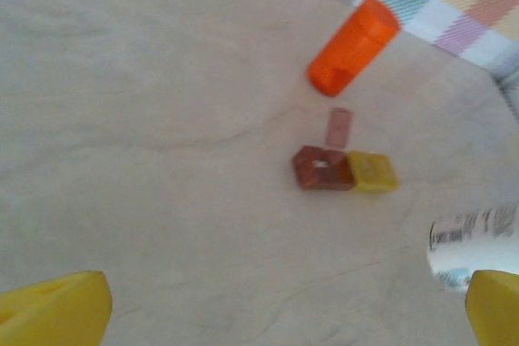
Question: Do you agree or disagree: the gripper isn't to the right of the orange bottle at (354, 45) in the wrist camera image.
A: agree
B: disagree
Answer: A

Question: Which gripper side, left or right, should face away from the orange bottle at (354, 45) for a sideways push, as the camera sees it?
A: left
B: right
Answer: A

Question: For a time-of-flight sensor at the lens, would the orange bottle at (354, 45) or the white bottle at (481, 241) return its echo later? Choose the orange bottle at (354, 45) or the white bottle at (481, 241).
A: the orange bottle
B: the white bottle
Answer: A

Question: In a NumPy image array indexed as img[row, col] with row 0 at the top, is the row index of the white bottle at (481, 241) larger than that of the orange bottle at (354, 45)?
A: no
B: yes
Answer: B

